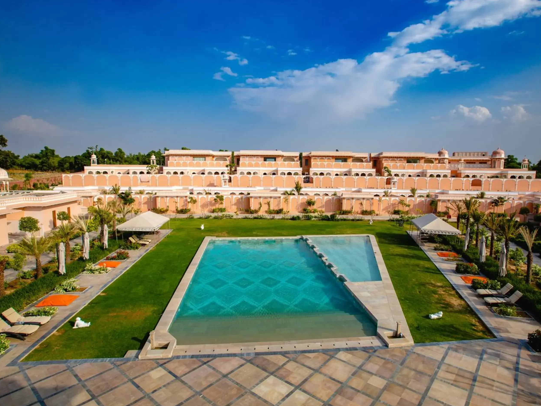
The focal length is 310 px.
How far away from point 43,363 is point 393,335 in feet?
29.6

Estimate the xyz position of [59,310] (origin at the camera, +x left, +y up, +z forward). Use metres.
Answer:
(6.95, -3.55, 10.65)

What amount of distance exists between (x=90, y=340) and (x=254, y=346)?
4569 mm

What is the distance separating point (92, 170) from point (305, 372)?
4707 centimetres

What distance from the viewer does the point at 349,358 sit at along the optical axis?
304 inches

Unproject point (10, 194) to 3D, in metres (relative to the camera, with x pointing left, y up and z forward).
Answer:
(19.28, 0.65, 23.97)

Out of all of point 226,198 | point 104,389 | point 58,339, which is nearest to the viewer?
point 104,389

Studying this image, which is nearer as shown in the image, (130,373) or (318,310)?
(130,373)

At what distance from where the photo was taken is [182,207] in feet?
103

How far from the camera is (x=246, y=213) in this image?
31.8 meters

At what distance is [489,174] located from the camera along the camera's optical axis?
138 feet

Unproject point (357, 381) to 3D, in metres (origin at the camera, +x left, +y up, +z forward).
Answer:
(-1.95, -3.99, 6.86)

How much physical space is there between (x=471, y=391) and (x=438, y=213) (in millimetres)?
25381

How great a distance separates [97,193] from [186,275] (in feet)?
75.0

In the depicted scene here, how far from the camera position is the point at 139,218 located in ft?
63.4

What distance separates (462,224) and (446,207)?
902 cm

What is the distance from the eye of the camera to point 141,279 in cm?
1351

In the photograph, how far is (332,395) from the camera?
6.48 meters

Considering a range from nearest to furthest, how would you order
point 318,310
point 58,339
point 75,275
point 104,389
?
point 104,389 < point 58,339 < point 318,310 < point 75,275

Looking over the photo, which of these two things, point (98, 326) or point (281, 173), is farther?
point (281, 173)

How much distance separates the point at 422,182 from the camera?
3643 centimetres

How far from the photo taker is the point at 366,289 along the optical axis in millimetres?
12032

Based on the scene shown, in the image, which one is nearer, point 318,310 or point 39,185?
point 318,310
